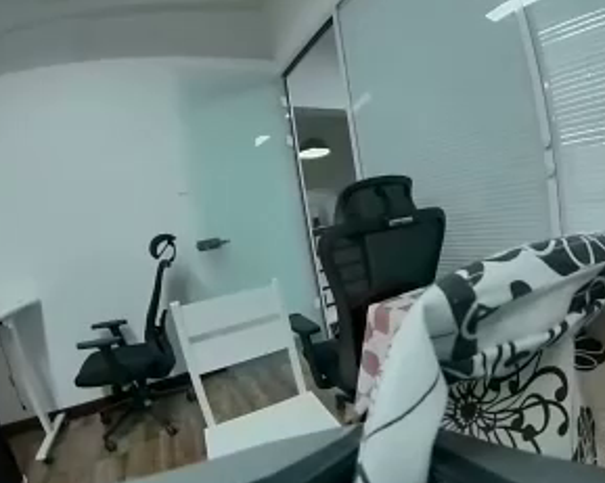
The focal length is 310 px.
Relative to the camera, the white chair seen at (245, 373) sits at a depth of 2.32 m.
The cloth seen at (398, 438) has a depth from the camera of 0.06 m.
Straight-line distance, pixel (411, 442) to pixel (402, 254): 1.01 m.
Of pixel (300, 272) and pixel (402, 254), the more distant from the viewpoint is pixel (300, 272).
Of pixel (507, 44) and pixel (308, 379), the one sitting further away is pixel (308, 379).
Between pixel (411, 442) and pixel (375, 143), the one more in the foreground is pixel (411, 442).
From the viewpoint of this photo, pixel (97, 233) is 2.05 m away.
